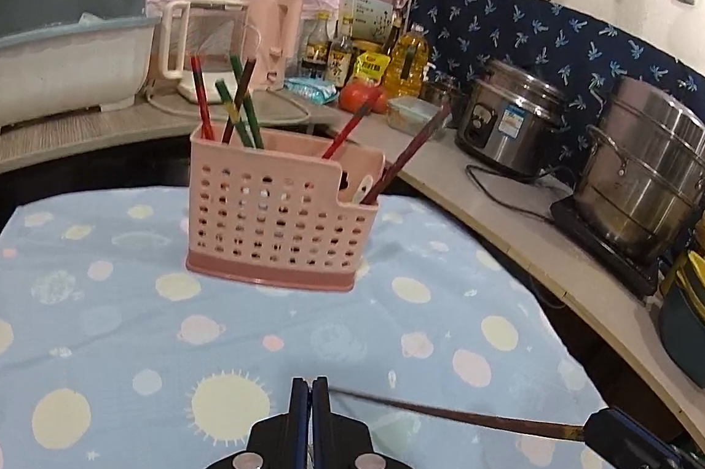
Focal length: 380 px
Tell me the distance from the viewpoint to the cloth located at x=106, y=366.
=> Relative to the camera, the cloth located at x=106, y=366 sits at a depth of 28.0 centimetres.
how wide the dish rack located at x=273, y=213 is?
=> The real-world width of the dish rack located at x=273, y=213 is close to 18.1 centimetres.
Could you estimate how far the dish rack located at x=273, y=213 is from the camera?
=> Relative to the camera, the dish rack located at x=273, y=213 sits at a depth of 34.9 centimetres.
